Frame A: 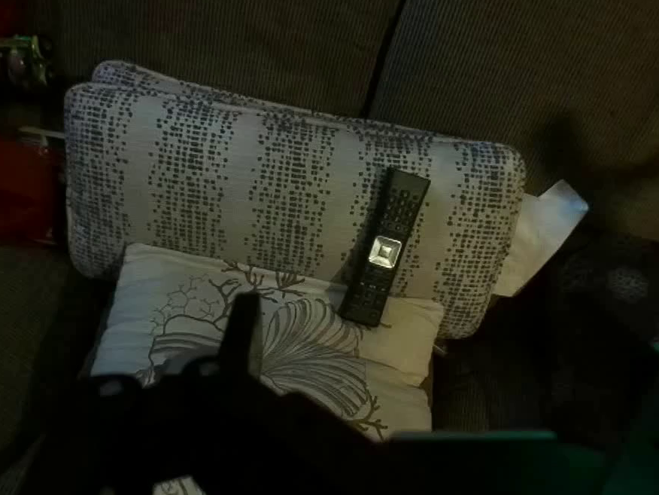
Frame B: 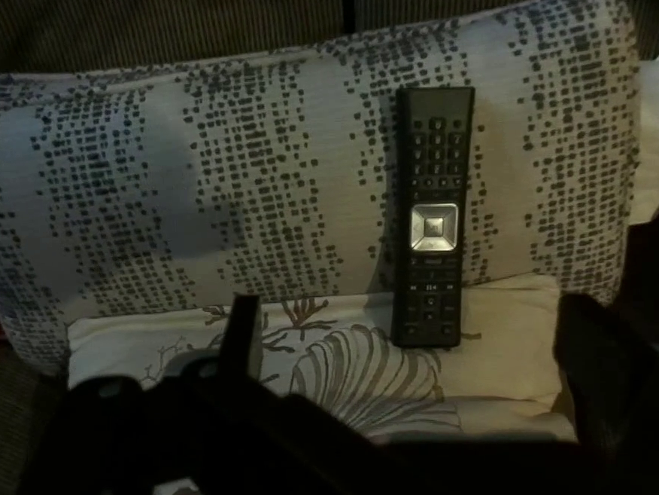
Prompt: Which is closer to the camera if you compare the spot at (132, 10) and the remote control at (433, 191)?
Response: the remote control at (433, 191)

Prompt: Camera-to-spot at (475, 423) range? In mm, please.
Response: 415 mm

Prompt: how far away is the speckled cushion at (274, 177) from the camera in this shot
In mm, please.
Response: 397 mm

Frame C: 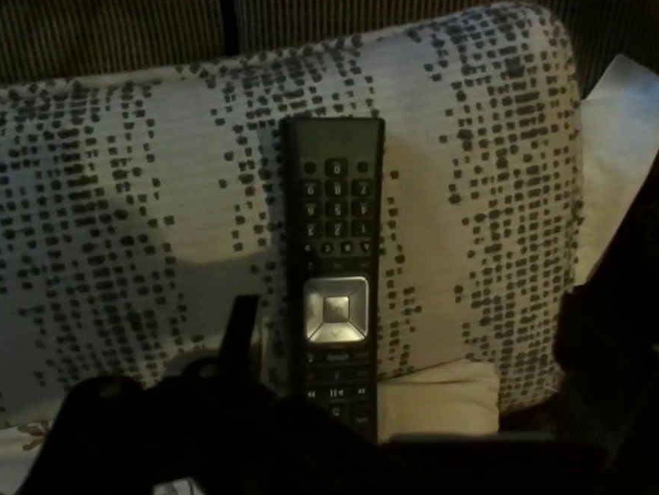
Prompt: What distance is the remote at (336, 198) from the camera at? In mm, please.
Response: 269 mm

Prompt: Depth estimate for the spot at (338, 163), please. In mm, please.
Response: 265 mm

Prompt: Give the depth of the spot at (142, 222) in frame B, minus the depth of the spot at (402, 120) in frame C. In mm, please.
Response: 118 mm

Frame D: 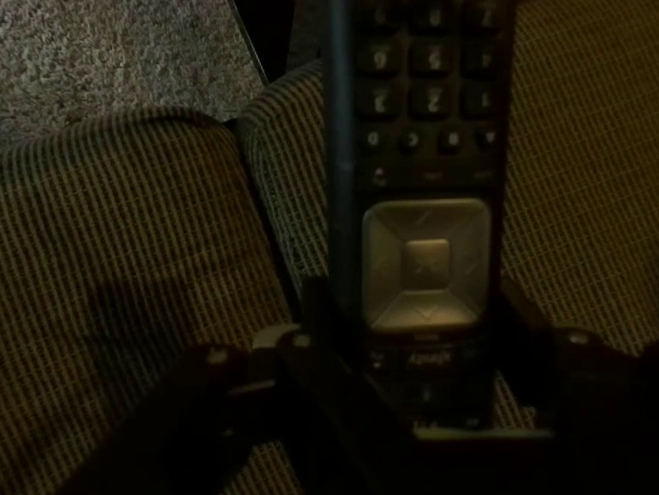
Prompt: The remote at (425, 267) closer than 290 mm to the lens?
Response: yes

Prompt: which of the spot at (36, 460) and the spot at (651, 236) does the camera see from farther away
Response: the spot at (651, 236)

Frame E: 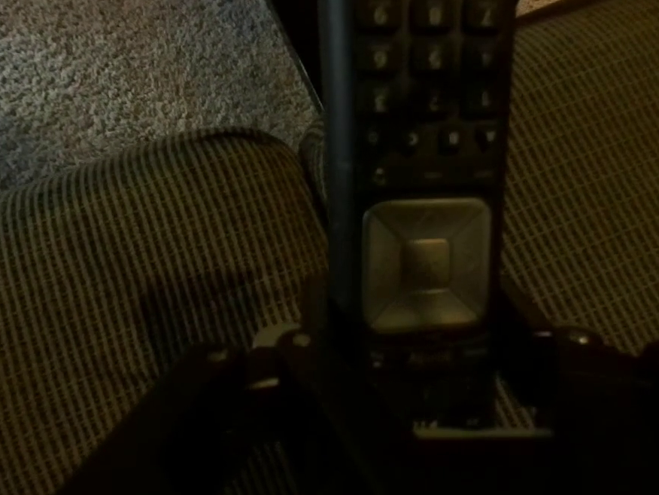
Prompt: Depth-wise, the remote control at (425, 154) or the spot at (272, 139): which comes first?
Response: the remote control at (425, 154)

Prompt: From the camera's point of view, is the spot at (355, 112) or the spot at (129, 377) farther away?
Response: the spot at (129, 377)

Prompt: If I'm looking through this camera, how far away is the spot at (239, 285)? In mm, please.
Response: 286 mm

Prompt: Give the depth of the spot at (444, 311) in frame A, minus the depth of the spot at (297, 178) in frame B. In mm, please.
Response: 328 mm

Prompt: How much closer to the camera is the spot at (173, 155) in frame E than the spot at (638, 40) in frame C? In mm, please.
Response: 121 mm

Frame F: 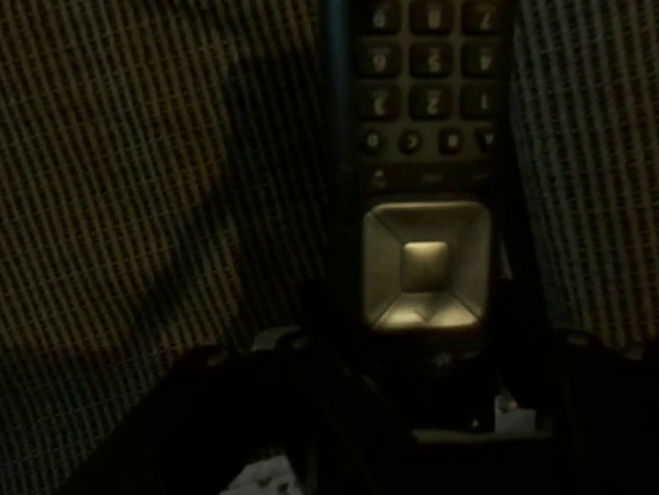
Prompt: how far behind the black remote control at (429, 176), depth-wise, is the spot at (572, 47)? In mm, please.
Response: 59 mm

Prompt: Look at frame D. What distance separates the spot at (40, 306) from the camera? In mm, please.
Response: 304 mm

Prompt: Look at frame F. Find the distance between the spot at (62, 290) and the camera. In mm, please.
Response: 233 mm

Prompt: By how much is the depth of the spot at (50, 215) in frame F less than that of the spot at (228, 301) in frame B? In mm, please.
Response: 227 mm

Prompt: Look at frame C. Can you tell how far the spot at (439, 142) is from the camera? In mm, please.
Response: 298 mm

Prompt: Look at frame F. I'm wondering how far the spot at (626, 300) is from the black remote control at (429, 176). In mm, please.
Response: 115 mm

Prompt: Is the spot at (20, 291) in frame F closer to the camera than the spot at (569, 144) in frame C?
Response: yes

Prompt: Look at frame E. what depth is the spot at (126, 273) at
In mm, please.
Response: 280 mm

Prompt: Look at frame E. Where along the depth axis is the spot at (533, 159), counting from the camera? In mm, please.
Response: 288 mm

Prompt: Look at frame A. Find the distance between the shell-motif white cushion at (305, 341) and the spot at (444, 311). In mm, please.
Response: 193 mm

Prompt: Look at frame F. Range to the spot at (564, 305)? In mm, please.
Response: 214 mm

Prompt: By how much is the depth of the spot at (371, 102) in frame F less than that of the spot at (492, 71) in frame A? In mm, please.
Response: 578 mm

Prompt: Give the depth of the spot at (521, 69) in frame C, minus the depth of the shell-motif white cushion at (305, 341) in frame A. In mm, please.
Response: -357 mm

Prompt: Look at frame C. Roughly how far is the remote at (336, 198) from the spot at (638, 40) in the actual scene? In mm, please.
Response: 302 mm

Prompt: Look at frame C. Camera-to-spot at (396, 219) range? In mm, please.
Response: 300 mm

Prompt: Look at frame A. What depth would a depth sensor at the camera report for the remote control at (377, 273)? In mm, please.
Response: 655 mm

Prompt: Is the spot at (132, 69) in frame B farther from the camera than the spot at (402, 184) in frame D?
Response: yes

